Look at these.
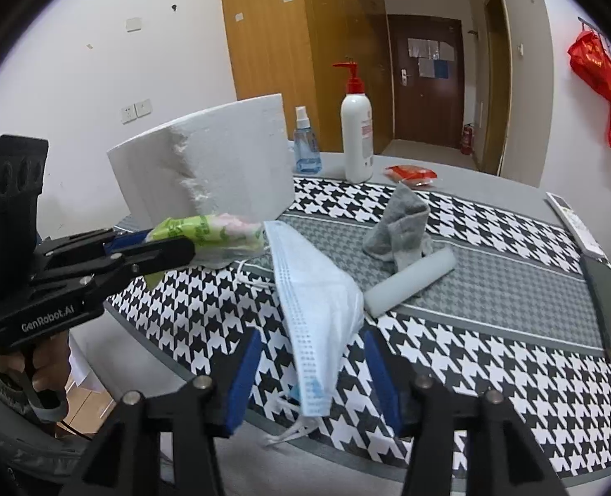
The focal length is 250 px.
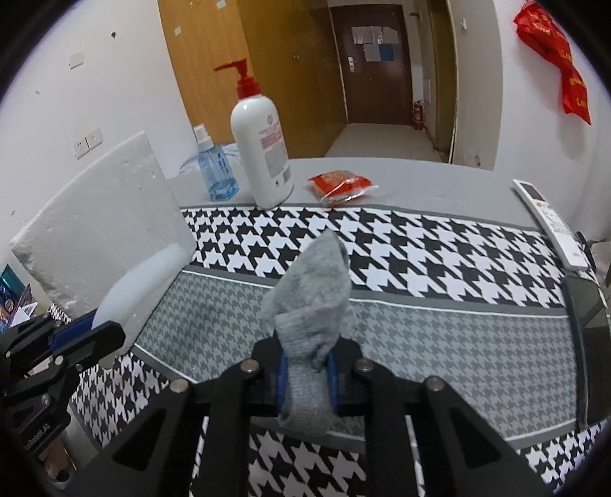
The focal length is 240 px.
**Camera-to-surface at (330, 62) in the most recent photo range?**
about 2.153m

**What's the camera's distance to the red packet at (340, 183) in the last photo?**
about 0.272m

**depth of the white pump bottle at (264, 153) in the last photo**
about 0.253m

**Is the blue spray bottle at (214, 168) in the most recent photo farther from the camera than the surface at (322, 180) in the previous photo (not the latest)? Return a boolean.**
false

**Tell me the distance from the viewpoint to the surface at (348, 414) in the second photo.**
about 0.068m

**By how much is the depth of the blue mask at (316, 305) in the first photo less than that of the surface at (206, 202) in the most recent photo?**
0.229m

